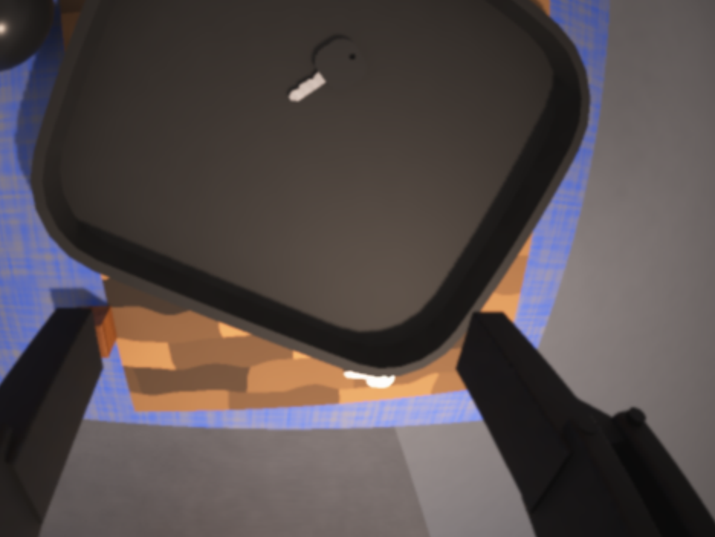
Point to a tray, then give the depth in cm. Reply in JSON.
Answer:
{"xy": [327, 175], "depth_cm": 27.4}

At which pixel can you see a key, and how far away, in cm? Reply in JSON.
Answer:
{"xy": [333, 68], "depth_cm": 24.4}

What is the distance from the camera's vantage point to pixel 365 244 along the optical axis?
11.77 inches

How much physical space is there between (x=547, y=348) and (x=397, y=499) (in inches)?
31.38

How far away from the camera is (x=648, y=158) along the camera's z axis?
105.0 cm

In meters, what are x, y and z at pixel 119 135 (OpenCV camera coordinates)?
(-0.136, -0.081, 0.233)

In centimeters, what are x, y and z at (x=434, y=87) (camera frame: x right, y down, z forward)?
(5.2, -10.9, 26.5)

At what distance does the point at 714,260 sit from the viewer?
1.290 meters

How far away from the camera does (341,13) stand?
23.4 cm

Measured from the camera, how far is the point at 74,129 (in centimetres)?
22.3

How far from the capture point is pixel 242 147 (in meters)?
0.254

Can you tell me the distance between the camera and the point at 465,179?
295 mm

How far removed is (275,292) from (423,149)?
13.5cm

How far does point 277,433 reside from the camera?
2.288 ft
